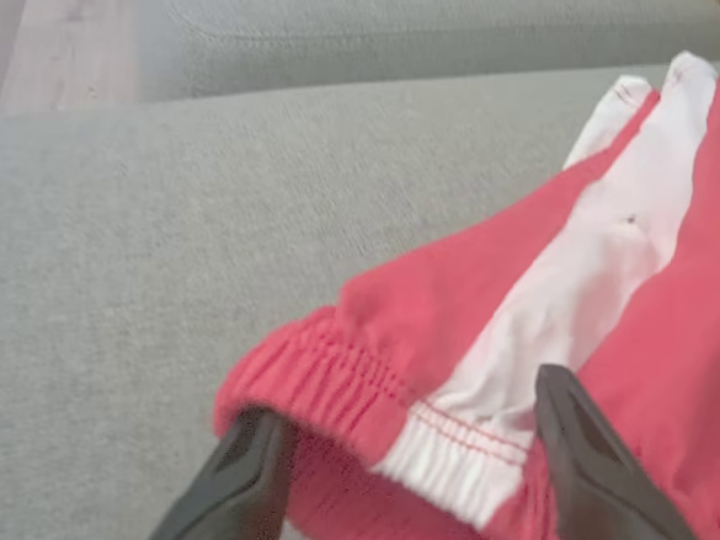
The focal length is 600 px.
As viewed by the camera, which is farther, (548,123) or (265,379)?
(548,123)

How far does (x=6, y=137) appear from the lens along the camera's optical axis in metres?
0.296

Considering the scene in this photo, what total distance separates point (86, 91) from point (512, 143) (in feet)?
3.222

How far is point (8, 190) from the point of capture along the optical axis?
258 mm

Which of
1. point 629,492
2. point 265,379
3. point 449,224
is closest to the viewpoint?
point 629,492

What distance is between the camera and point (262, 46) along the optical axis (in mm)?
476

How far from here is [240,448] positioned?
8.7 centimetres

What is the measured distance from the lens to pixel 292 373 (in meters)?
0.095

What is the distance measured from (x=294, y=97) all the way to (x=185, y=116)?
0.185 ft

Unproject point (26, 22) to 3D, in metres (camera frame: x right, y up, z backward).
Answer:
(-0.653, 0.484, -1.281)

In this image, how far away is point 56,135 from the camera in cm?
29.5

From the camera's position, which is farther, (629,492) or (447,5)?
(447,5)

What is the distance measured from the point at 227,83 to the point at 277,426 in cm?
43.1

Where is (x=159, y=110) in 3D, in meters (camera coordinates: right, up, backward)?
(-0.100, 0.079, -0.321)

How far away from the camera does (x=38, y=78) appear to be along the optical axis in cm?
111.4

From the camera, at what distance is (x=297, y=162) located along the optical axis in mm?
270

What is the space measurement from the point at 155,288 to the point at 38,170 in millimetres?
104
